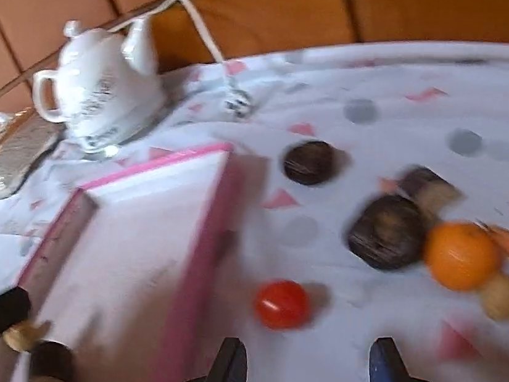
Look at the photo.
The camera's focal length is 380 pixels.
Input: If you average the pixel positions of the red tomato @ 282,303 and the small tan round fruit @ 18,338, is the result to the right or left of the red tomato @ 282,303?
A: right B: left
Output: B
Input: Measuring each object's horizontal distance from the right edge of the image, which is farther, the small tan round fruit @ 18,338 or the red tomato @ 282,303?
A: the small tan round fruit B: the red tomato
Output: A
